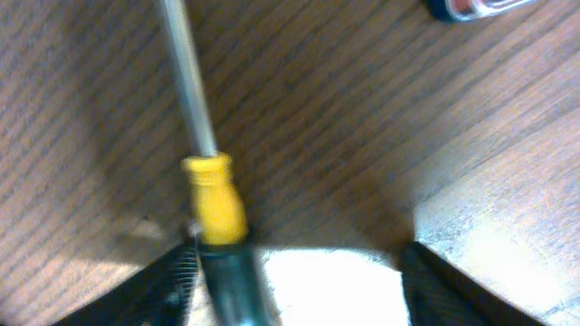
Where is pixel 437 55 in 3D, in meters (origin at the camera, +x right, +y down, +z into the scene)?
(0.039, -0.027, 0.075)

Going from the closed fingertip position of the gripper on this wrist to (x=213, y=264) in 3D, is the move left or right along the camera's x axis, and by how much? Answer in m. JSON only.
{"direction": "left", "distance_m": 0.022}

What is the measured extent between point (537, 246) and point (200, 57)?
4.67 inches

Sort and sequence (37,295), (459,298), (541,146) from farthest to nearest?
(37,295), (541,146), (459,298)

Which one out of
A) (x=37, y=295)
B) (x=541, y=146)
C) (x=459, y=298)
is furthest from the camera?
(x=37, y=295)

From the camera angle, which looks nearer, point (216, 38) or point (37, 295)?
point (216, 38)

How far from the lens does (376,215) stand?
0.299ft

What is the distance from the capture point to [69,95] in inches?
3.13

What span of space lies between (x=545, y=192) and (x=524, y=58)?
0.137 ft

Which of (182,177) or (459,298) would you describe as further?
(182,177)

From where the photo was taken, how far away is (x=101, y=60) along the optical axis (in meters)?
0.076

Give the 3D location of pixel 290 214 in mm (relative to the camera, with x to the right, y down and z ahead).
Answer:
(1, 16, 91)

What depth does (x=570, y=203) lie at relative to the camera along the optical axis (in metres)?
0.089

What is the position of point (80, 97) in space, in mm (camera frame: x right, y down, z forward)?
(-57, -18, 80)

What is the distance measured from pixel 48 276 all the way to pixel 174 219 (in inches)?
2.07

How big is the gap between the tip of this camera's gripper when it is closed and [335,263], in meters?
0.017

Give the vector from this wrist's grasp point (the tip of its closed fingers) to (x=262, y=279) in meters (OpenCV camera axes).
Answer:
(-0.008, 0.005, 0.004)

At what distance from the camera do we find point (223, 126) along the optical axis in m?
0.082

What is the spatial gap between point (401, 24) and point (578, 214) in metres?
0.081

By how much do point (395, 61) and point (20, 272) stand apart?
138 millimetres

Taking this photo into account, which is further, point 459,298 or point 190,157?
point 190,157

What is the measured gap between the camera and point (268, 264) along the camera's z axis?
98mm

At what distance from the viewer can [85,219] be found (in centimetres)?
9.3

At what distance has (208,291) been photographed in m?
0.093

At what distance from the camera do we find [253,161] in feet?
0.280
